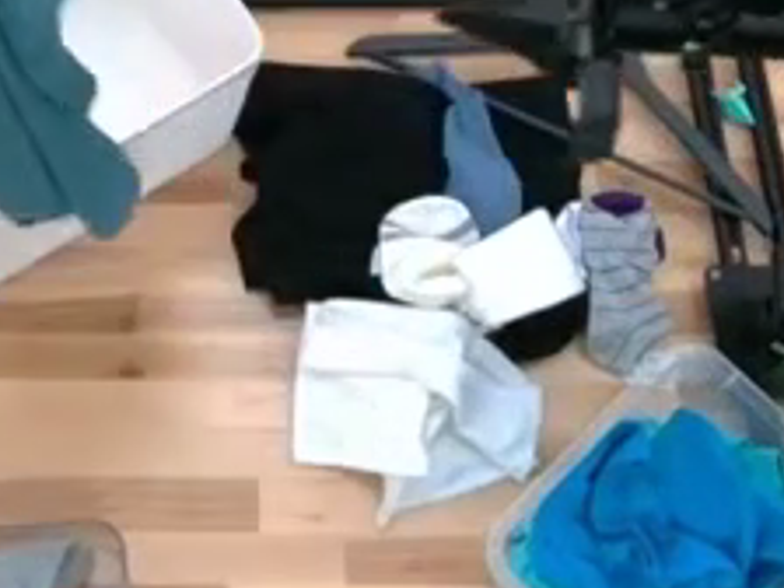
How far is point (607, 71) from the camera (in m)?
0.560
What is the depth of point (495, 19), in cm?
60.8
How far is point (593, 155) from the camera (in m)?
0.586
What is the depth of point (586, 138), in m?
0.571
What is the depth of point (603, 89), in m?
0.556
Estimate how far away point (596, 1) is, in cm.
59.7
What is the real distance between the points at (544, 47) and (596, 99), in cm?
7.4
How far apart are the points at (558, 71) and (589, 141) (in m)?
0.048
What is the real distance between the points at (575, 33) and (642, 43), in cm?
4.0
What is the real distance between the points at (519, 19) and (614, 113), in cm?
8.0
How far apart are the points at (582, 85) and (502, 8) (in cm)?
7.5
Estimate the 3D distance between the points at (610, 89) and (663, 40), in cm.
6.5
